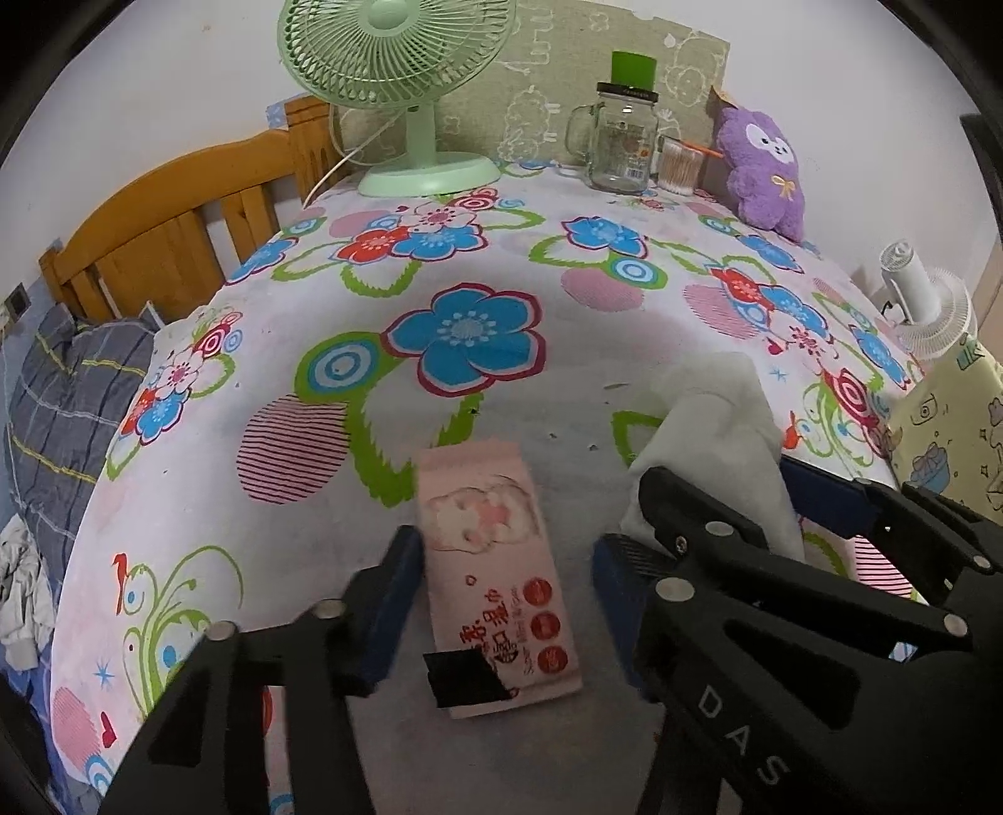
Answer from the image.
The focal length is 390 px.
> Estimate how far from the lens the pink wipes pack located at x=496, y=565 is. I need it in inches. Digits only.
4.5
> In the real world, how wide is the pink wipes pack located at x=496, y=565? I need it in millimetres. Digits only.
40
